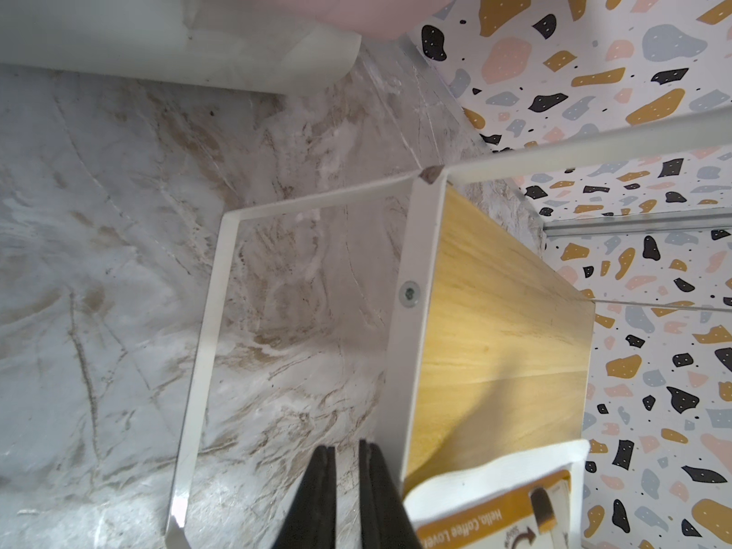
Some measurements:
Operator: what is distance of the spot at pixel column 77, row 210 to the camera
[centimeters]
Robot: The depth is 15.3 centimeters.
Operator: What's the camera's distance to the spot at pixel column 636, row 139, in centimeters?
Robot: Maybe 7.7 centimeters.
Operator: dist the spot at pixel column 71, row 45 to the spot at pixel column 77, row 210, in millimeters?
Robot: 72 millimeters
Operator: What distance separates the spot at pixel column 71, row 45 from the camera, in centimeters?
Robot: Around 11.8 centimeters.
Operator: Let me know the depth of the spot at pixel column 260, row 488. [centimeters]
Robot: Around 23.4 centimeters.
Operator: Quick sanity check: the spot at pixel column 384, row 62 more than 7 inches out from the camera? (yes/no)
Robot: yes
